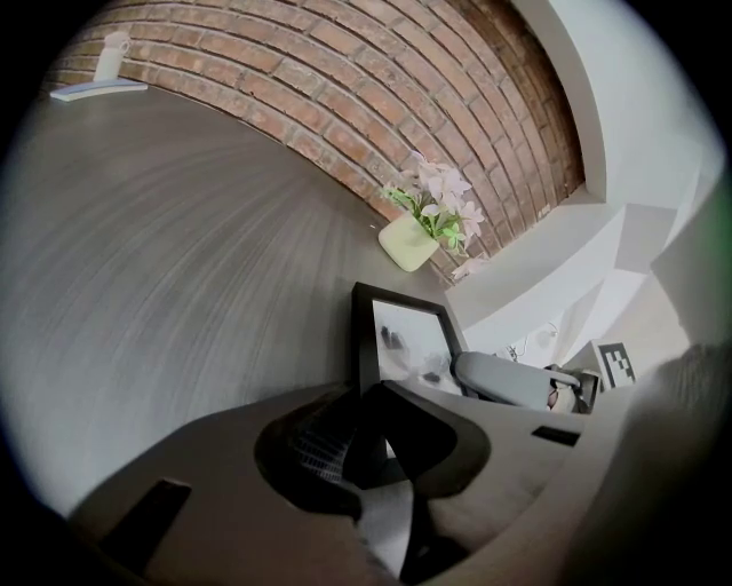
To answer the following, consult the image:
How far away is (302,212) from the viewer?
0.191m

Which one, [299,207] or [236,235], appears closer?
[236,235]

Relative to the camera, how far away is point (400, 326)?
0.146 metres

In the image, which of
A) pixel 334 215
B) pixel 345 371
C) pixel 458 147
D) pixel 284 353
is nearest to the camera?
pixel 284 353

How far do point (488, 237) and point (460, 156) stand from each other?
0.299m

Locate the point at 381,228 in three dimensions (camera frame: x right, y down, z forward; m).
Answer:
(0.033, -0.150, 0.380)

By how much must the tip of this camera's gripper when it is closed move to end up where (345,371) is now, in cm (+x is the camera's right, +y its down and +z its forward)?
(-2.3, 0.2, 0.5)

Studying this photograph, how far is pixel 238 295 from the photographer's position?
0.090 meters

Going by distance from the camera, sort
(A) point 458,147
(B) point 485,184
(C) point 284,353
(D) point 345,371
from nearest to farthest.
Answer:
(C) point 284,353 → (D) point 345,371 → (A) point 458,147 → (B) point 485,184

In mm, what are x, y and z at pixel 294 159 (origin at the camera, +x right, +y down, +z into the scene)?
(-149, -276, 286)

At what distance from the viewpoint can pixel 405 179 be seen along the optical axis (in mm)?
274

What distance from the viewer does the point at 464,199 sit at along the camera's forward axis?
422 millimetres

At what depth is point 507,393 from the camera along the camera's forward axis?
8.9cm

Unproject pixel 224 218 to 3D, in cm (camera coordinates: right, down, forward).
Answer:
(-11.4, -6.1, 10.8)

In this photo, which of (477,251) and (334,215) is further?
(477,251)

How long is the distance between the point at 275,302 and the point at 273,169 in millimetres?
229

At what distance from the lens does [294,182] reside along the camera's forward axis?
0.225 meters

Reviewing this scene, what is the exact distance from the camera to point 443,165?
0.226m

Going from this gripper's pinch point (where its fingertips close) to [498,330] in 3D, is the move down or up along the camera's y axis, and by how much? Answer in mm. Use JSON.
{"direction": "down", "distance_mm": 91}

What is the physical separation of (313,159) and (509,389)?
1.657ft

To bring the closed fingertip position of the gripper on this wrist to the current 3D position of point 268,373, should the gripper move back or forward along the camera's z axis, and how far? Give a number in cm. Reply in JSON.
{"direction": "back", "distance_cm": 3.1}

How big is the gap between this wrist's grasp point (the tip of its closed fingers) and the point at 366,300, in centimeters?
6.1

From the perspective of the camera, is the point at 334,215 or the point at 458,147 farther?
the point at 458,147

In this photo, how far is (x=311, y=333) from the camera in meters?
0.112

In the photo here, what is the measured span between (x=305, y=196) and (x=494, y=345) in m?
0.898

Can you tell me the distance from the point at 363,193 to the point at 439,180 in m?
0.248

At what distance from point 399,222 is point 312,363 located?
0.267 metres
